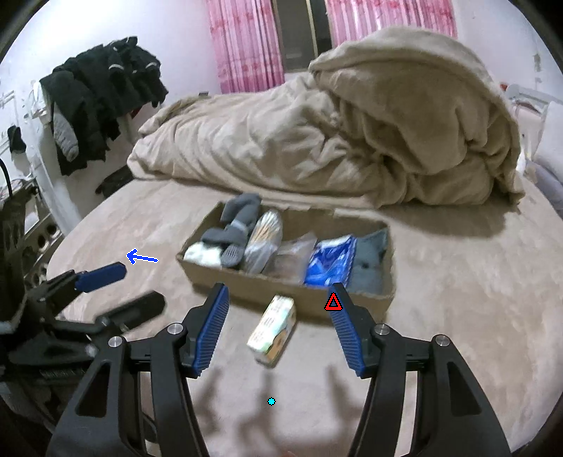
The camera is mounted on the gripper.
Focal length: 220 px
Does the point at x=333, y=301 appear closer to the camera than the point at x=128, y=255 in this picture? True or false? True
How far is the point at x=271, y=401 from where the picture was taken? 6.7 inches
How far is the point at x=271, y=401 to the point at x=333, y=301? 6.0 inches
